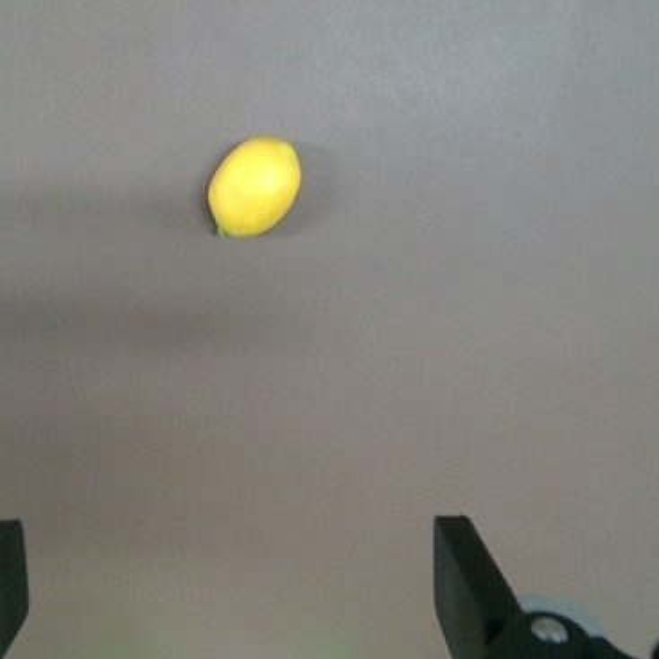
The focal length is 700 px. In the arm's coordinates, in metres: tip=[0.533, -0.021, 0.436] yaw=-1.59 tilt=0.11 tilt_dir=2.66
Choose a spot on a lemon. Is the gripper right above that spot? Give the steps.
Lemon: pixel (255, 182)
Where the gripper would land: (283, 237)
Error right in the image ≈ -0.019 m
Error up in the image ≈ 0.051 m
Image right, in the arm's axes = (cos(yaw), sin(yaw)) = (cos(-1.59), sin(-1.59)) = (-0.019, -1.000)
Image up, in the arm's axes = (-sin(yaw), cos(yaw)) = (1.000, -0.019)
Move = error right × image right + error up × image up = -0.019 × (-0.019, -1.000) + 0.051 × (1.000, -0.019) = (0.051, 0.018) m
New position = tip + move = (0.533, -0.021) + (0.051, 0.018) = (0.584, -0.003) m
Distance to move = √(0.051² + 0.018²) = 0.054 m
Lined up (within 0.02 m)? 0.054 ≥ 0.02, so no
